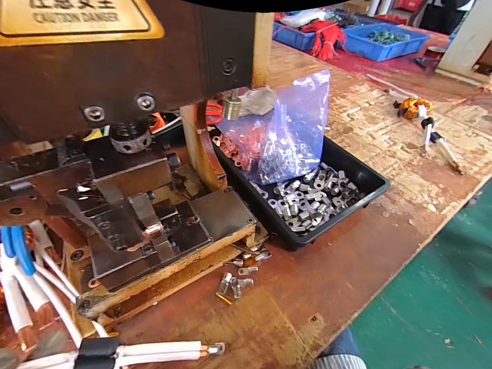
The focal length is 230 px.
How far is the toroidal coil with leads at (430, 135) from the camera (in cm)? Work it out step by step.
Opposite edges: (395, 101), (462, 174)
Actual size ~ 28.2 cm
Apparent size = sqrt((462 - 395)**2 + (174 - 101)**2) = 99 px
Distance from the camera = focal length * actual size / apparent size = 230 * 28.2 / 99 = 65.5 cm
